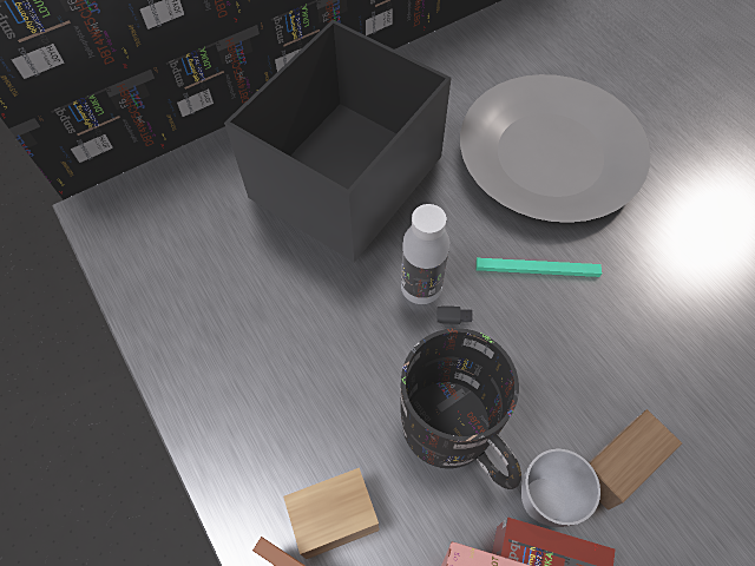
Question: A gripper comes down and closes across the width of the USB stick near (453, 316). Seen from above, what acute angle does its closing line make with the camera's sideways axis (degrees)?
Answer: Roughly 86°

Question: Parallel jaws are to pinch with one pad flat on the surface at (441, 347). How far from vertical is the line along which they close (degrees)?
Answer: Roughly 89°

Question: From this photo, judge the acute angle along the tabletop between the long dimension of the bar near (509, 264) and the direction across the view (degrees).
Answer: Roughly 4°

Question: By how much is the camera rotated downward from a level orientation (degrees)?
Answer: Roughly 62°

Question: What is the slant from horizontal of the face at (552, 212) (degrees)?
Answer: Roughly 24°

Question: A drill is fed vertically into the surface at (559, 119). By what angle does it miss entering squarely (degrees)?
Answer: Roughly 2°

